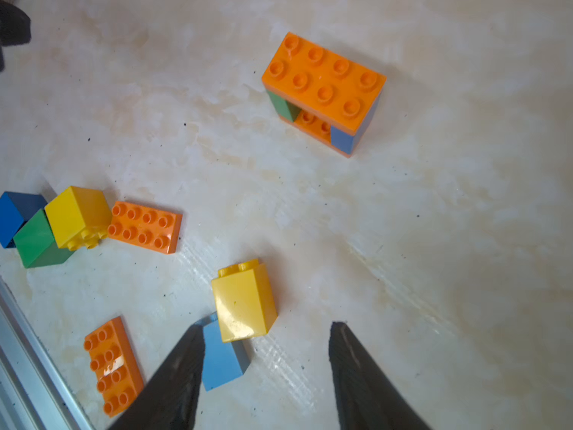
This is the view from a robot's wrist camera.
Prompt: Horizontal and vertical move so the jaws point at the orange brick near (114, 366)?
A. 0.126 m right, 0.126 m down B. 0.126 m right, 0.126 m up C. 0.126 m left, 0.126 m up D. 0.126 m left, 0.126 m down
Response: D.

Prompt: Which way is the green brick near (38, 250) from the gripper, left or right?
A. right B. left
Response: B.

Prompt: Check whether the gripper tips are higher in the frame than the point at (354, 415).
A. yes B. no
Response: A.

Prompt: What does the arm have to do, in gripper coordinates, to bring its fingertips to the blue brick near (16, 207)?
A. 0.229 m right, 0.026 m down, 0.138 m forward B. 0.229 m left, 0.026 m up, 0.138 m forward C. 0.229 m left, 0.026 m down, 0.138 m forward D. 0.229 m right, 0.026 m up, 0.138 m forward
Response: C.

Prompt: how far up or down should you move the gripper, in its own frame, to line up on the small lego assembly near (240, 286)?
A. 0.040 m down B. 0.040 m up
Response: A.

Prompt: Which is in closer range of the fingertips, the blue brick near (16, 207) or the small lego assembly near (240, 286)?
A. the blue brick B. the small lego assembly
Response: B.

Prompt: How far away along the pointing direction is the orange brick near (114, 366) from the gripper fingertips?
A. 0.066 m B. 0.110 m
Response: A.

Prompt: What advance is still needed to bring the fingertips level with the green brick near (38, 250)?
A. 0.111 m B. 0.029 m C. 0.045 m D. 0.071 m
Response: A.

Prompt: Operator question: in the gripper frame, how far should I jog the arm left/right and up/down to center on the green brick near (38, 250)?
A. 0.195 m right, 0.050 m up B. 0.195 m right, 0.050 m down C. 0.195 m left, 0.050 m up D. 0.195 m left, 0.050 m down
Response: D.

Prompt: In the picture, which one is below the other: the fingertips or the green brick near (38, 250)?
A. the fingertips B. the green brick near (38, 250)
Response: A.

